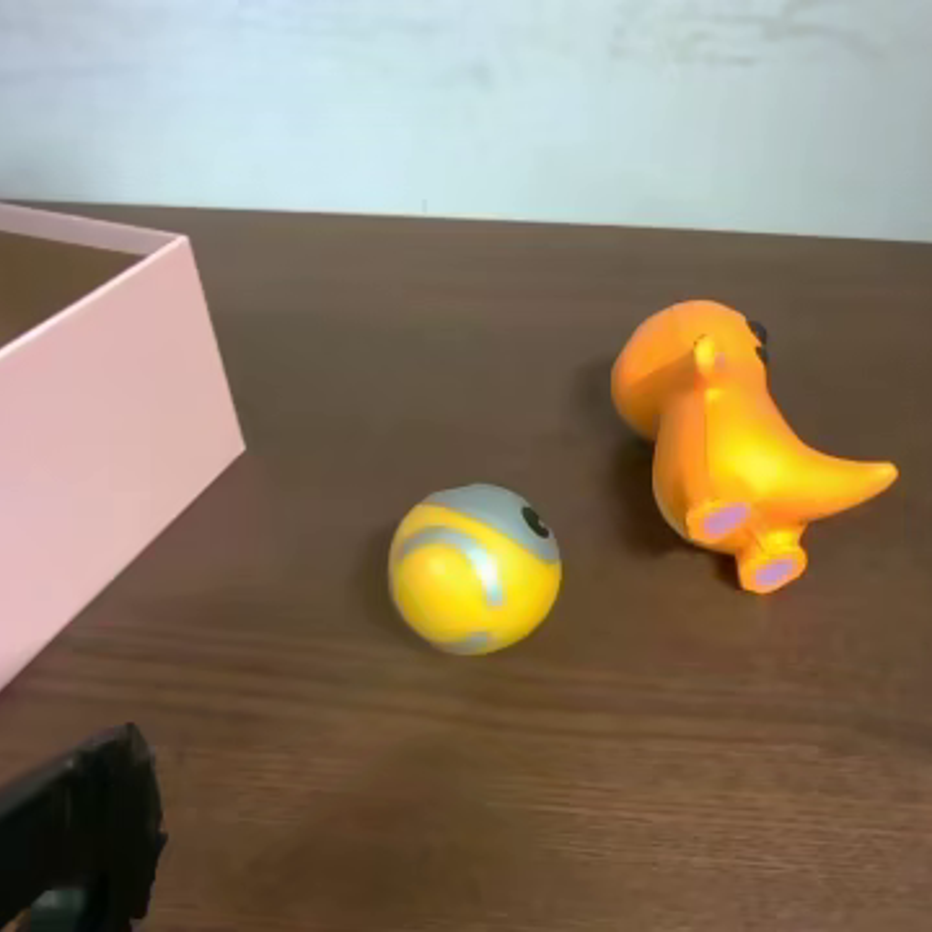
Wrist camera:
After mirroring the image left-to-right, is the orange dinosaur on the right or left side?
left
Suppose a hand passes sideways just in front of the lens, blocking the orange dinosaur earlier than the yellow ball. From which side, right or left, did it enter?
right
